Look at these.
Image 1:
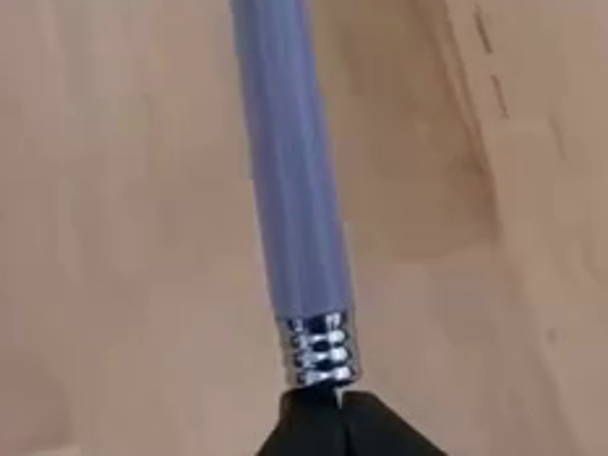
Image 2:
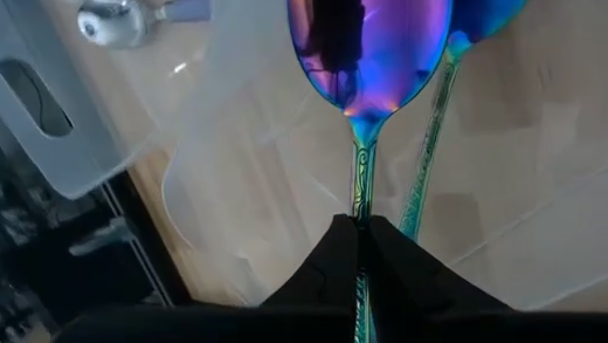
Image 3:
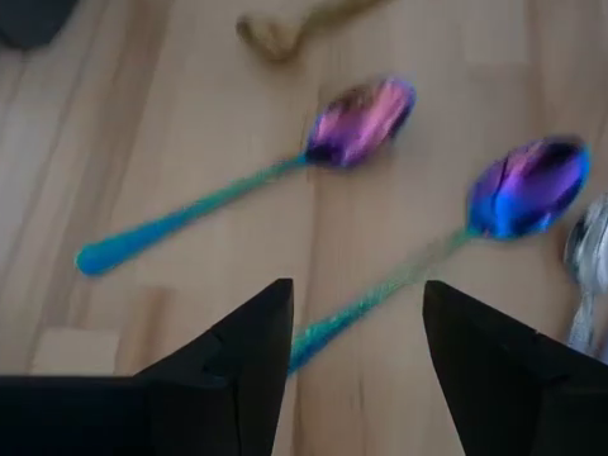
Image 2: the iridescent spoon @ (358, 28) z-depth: 3.4 inches.
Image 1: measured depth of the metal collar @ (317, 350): 4.3 inches.
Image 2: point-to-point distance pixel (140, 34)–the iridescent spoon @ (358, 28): 7.6 inches.
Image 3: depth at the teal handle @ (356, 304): 8.1 inches.
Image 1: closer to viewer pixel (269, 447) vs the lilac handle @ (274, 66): Pixel (269, 447).
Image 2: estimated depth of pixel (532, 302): 7.1 inches.
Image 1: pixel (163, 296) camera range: 7.1 inches.
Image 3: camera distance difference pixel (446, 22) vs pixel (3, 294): 1.9 inches.
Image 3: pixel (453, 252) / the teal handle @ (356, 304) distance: 2.3 inches.
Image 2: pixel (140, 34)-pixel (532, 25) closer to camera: Pixel (532, 25).
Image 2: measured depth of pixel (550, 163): 5.9 inches.
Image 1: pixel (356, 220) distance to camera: 7.2 inches.
